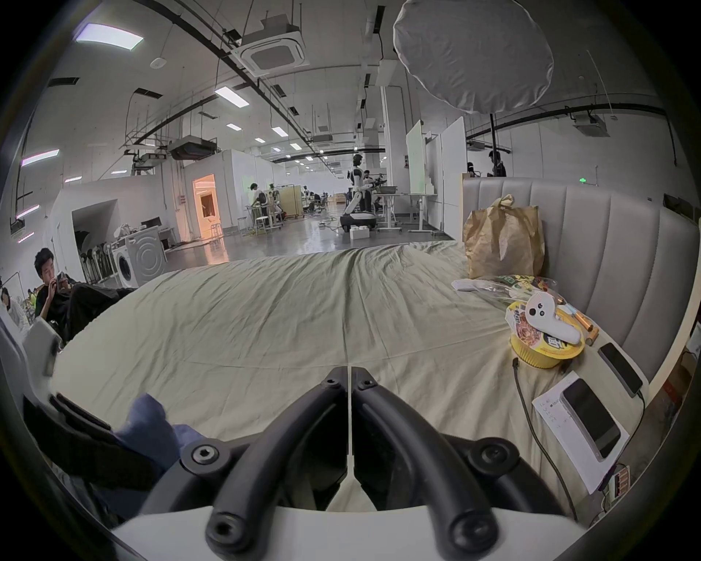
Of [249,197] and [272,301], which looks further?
[249,197]

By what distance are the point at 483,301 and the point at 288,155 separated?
311.29 inches

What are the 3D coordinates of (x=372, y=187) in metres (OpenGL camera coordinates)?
(0.416, 1.821, -3.776)

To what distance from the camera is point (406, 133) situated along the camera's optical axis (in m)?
4.71

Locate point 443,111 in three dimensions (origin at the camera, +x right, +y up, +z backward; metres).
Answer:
(2.960, 5.395, -4.714)

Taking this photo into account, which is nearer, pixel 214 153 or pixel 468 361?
pixel 468 361

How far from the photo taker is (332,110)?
18.187 feet

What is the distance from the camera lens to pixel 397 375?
0.32 m

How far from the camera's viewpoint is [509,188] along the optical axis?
0.59 metres

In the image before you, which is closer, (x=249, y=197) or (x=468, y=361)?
(x=468, y=361)

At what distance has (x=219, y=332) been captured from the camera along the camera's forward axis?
17.51 inches

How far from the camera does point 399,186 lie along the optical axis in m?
5.12

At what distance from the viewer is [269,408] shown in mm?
263

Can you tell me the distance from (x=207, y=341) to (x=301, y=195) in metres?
6.92

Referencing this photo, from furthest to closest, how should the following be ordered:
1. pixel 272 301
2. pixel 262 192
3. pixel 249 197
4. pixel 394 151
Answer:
pixel 249 197 > pixel 262 192 > pixel 394 151 > pixel 272 301

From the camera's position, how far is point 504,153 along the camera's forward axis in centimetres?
537.0

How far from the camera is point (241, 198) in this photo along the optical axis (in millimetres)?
5967

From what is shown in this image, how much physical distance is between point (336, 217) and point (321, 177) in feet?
6.82

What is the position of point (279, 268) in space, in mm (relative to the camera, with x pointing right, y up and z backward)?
(-308, 54, -856)

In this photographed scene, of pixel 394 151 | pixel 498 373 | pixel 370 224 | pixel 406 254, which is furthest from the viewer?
pixel 394 151

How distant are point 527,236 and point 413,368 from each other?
51.8cm

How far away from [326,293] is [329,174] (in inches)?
276.67

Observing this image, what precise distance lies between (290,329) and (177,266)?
4.58 metres
